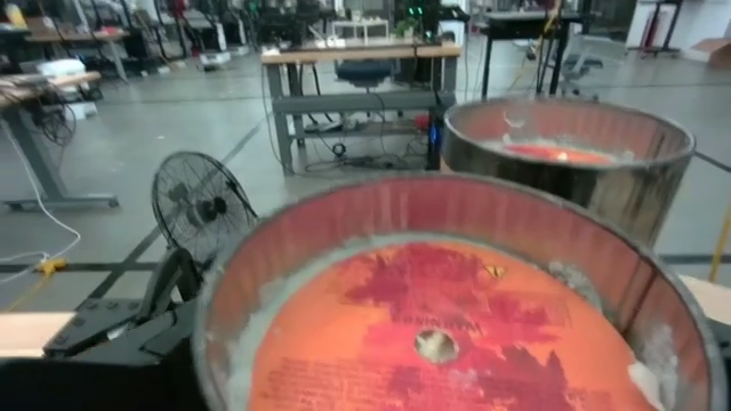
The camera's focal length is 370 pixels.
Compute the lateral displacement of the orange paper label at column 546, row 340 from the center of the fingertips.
Right 29 mm
